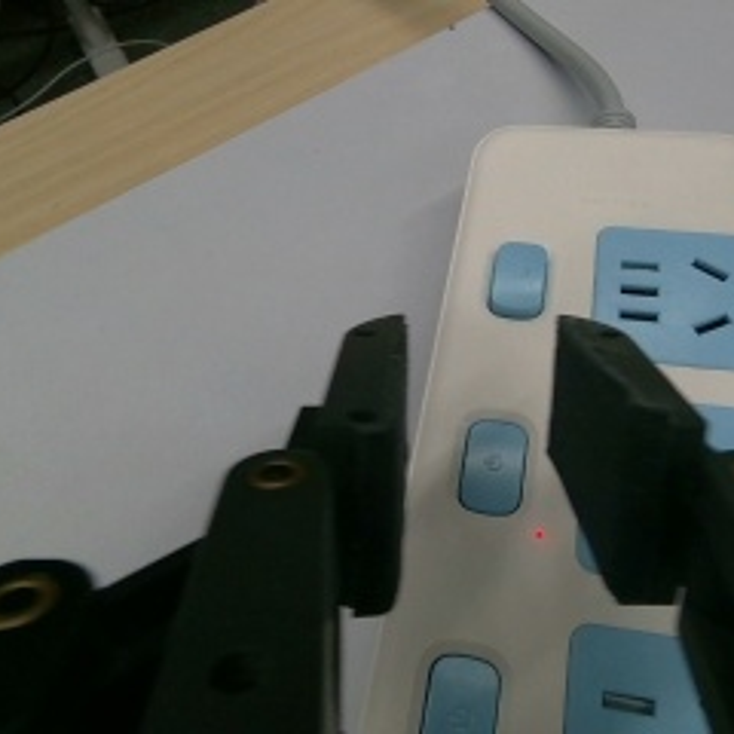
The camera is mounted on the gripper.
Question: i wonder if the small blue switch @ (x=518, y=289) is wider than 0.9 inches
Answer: No.

